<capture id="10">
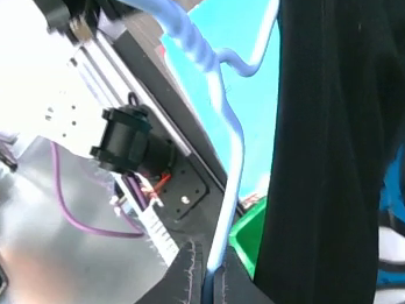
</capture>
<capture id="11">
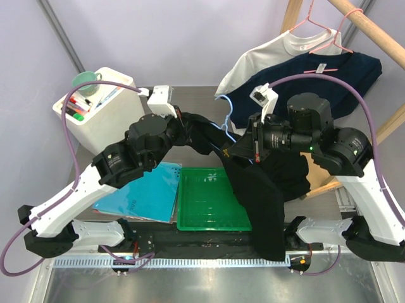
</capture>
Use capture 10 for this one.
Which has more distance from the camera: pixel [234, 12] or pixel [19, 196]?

pixel [19, 196]

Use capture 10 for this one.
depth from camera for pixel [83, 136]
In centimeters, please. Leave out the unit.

56.3

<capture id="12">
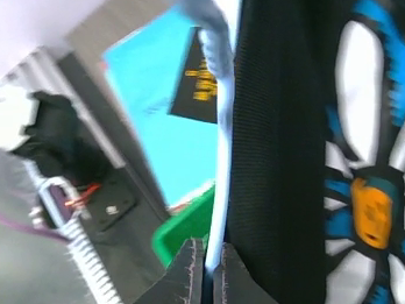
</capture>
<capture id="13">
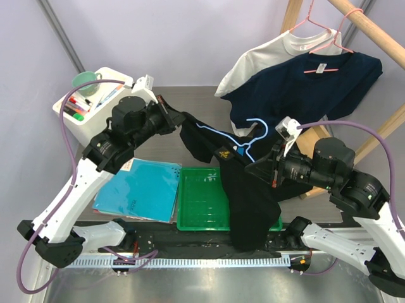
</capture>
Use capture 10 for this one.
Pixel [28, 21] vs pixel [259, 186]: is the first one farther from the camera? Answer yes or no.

yes

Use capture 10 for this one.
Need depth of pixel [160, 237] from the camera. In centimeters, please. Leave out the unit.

66.3

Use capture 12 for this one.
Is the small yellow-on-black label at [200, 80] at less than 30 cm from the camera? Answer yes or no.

no

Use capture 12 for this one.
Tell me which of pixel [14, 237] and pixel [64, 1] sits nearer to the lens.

pixel [14, 237]

